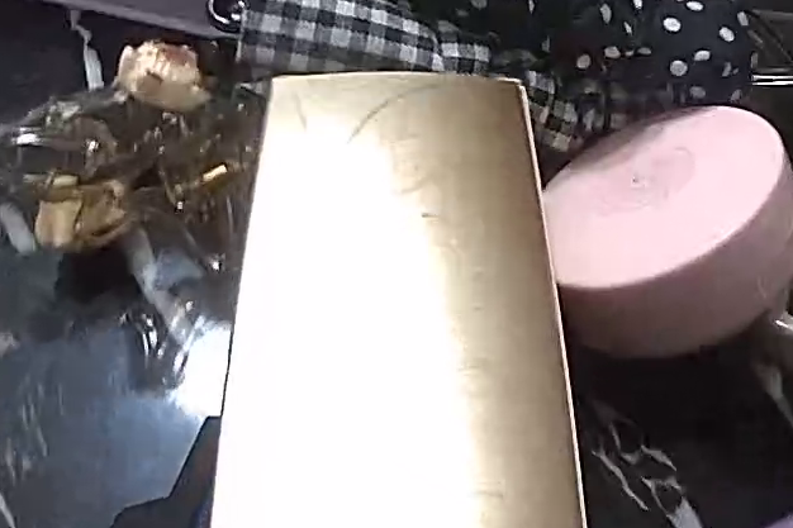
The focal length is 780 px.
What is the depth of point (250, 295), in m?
0.10
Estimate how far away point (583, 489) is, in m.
0.09
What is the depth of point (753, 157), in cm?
11.5
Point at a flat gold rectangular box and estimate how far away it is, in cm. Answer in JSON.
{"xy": [402, 371], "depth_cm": 9.6}
